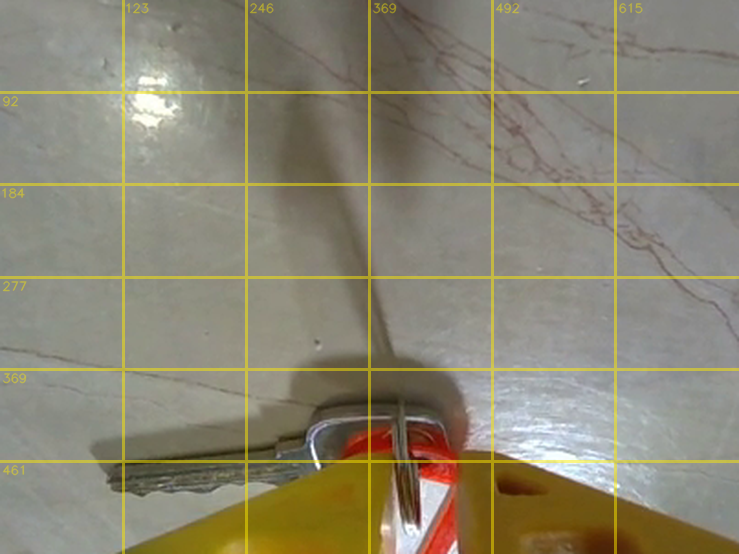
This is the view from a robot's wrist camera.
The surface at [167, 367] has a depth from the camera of 10.0 centimetres.
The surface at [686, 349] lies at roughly 9.5 centimetres from the camera.
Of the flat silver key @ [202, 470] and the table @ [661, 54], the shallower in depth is the table.
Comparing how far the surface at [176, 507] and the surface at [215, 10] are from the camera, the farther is the surface at [176, 507].
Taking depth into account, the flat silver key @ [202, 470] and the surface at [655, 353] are 7.0 centimetres apart.
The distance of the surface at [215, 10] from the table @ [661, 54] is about 4.3 centimetres.
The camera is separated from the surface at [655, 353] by 9.5 centimetres.
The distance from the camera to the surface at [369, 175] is 7.8 centimetres.
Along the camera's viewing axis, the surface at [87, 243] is 8.6 centimetres out.
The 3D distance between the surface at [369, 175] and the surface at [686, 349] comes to 5.0 centimetres.
